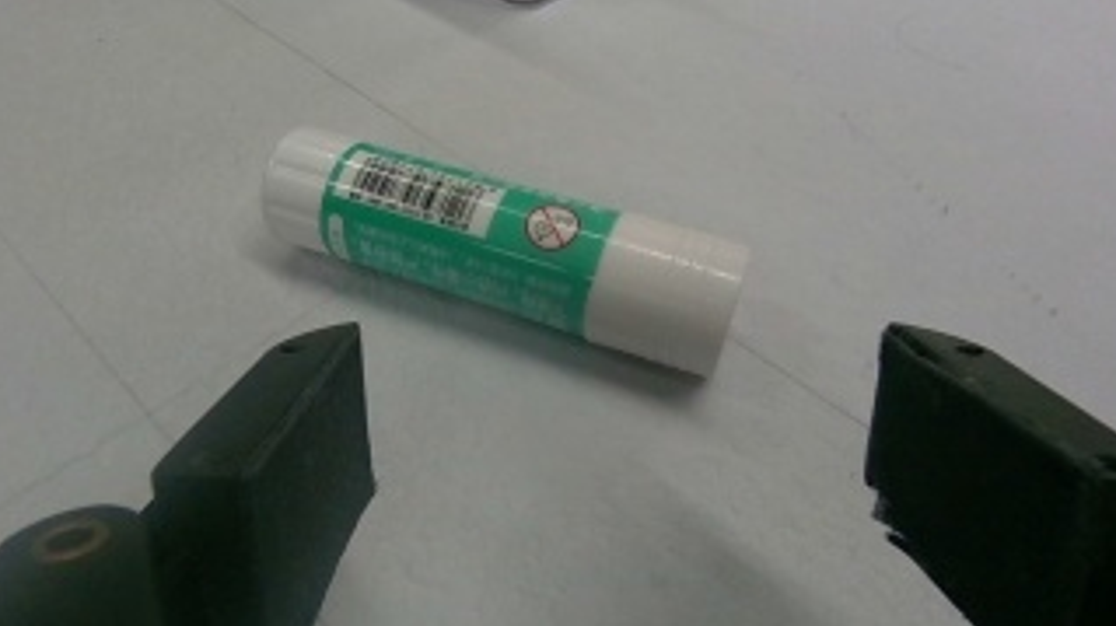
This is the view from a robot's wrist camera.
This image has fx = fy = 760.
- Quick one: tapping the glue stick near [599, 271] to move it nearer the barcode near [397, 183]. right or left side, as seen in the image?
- Right
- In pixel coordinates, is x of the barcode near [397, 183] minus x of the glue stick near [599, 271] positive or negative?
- Negative
